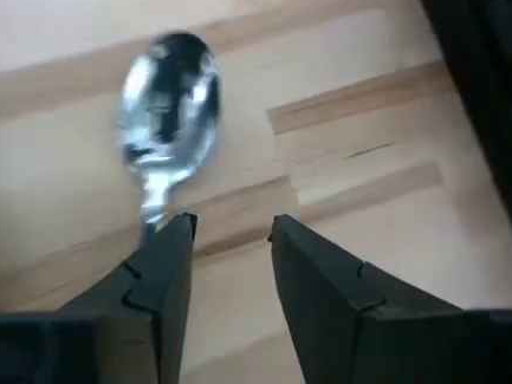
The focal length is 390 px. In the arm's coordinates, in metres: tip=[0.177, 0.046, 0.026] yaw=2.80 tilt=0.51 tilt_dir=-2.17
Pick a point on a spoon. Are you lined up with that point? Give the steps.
Spoon: at (170, 108)
Spot straight below the gripper: (217, 232)
Offset right in the image ≈ -0.018 m
Offset up in the image ≈ 0.045 m
Image right, in the arm's axes = (cos(yaw), sin(yaw)) = (cos(2.80), sin(2.80)) = (-0.942, 0.335)
Image up, in the arm's axes = (-sin(yaw), cos(yaw)) = (-0.335, -0.942)
Move = offset right * image right + offset up * image up = -0.018 * (-0.942, 0.335) + 0.045 * (-0.335, -0.942) = (0.002, -0.048) m
Target = tip + move = (0.177, 0.046) + (0.002, -0.048) = (0.179, -0.002) m
Distance to move = sqrt(0.002^2 + (-0.048)^2) = 0.048 m
Lined up (within 0.02 m)? 0.048 >= 0.02, so no
